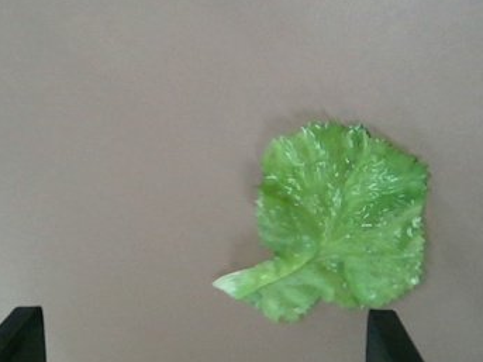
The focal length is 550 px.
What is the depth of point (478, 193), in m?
0.34
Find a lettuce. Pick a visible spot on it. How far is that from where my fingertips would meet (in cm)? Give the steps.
Where the fingertips would meet: pixel (205, 339), depth ≈ 16.4 cm
Lettuce: pixel (341, 221), depth ≈ 36.4 cm
Forward = object depth − fingertip depth = 36.4 − 16.4 = 20.0 cm
Right of the fingertips ≈ 7.8 cm
Down from the fingertips ≈ -0.3 cm
Straight-line distance = √(forward² + right² + down²) = √(20.0² + 7.8² + (-0.3)²) = 21.5 cm
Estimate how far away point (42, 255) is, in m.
0.47
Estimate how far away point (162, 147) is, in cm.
41.4
